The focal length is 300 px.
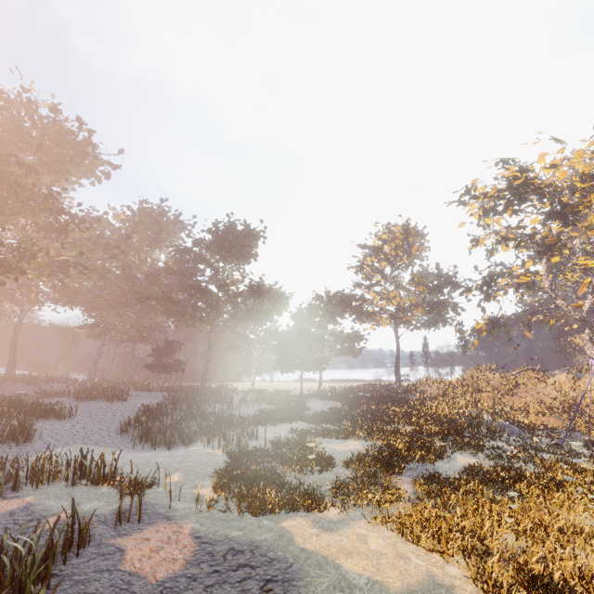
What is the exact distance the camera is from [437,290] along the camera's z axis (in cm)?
5569

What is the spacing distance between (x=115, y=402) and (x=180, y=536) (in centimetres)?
3104

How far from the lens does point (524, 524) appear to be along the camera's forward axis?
9.18m

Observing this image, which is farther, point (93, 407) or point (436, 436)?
point (93, 407)

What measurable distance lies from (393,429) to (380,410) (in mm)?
6688

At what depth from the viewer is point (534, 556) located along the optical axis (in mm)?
7383

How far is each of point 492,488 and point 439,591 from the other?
7.17 metres

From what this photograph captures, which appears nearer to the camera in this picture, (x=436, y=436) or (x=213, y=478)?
(x=213, y=478)

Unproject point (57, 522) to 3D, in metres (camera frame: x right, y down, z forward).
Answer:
(-5.92, 5.55, 7.32)

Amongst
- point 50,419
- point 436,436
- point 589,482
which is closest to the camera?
point 589,482

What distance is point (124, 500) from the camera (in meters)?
10.4

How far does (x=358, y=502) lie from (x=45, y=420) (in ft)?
82.6

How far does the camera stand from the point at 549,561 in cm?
711

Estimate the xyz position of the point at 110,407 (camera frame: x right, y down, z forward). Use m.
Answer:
(-18.89, 11.26, 30.16)

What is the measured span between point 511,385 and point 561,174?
74.6 feet

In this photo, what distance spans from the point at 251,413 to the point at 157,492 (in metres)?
16.8

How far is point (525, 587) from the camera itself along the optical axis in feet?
21.1

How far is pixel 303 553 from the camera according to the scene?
7.71 m

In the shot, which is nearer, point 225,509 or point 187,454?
point 225,509

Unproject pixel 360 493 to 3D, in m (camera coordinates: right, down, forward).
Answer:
(2.31, 7.15, 10.81)

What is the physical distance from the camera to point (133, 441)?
20.3m

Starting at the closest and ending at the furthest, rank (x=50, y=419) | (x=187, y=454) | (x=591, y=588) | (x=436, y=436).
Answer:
(x=591, y=588) → (x=187, y=454) → (x=436, y=436) → (x=50, y=419)

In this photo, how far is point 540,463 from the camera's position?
561 inches
